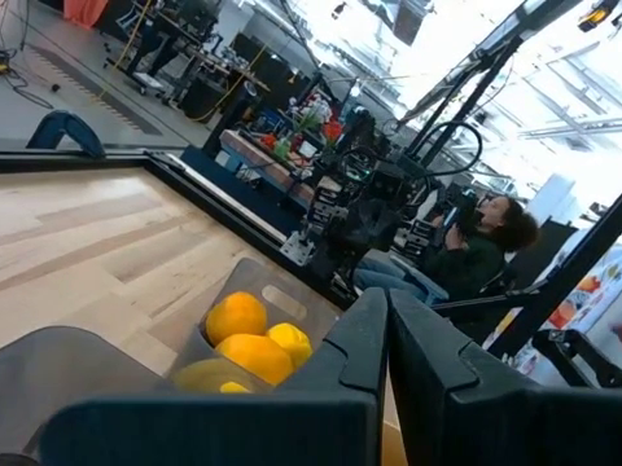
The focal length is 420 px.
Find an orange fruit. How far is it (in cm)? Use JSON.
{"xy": [237, 316], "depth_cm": 41.7}
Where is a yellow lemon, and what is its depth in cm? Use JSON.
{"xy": [289, 337], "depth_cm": 44.8}
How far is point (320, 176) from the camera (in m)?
1.964
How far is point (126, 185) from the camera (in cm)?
62.8
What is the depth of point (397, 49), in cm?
484.0
